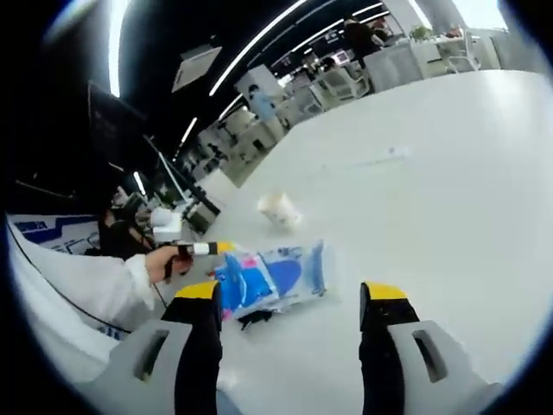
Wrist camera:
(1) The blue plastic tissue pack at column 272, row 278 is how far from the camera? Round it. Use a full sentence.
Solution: The camera sees the blue plastic tissue pack at column 272, row 278 at a depth of 29cm.
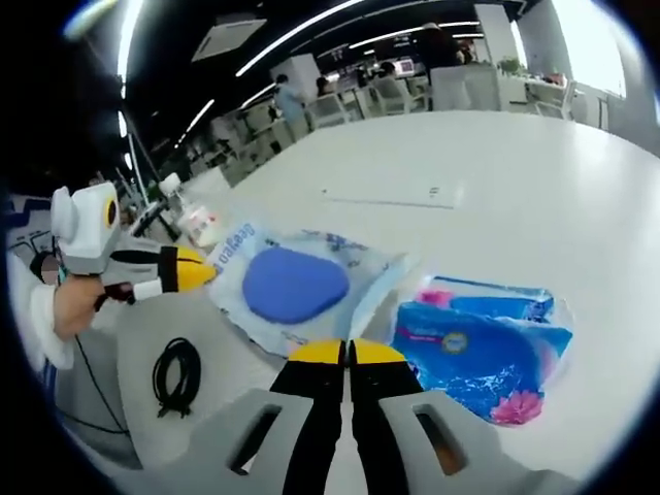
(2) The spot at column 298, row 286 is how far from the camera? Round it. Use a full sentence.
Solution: The camera sees the spot at column 298, row 286 at a depth of 18cm.
